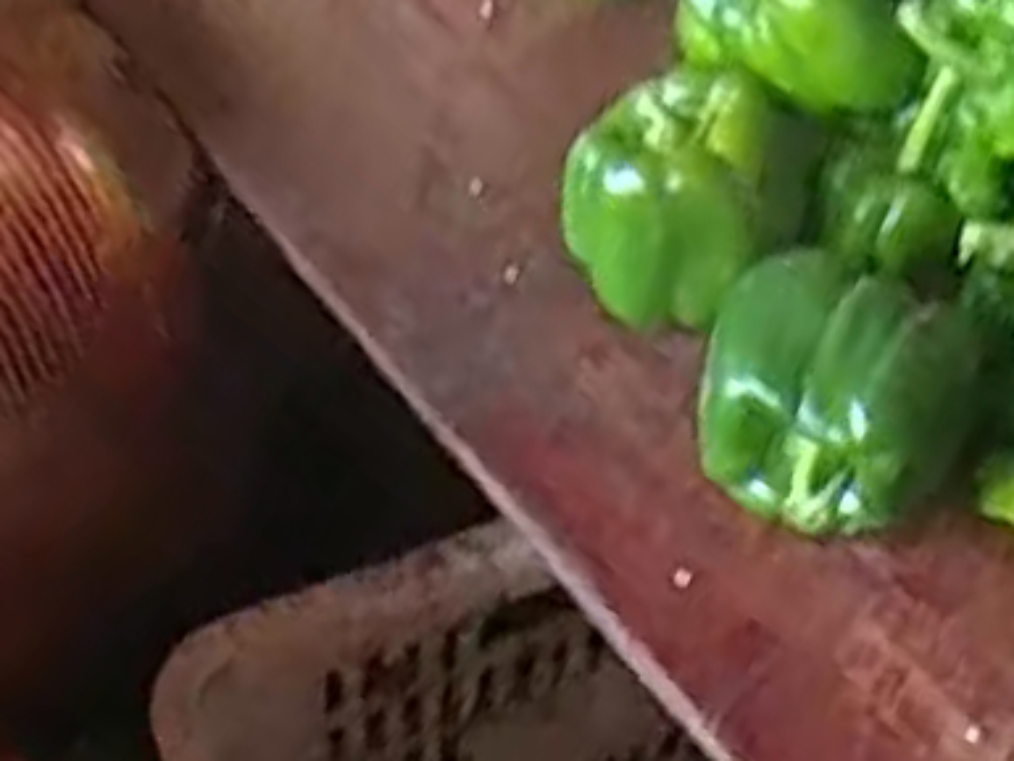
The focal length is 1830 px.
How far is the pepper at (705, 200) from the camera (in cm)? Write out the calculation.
Edge pixels: (794, 113), (601, 309)
Actual span ≈ 9.5 cm
Span in the image = √((794 - 601)² + (309 - 113)²) = 275 px
Distance from the camera = focal length · actual span / span in the image = 1830 · 9.5 / 275 = 63.2 cm
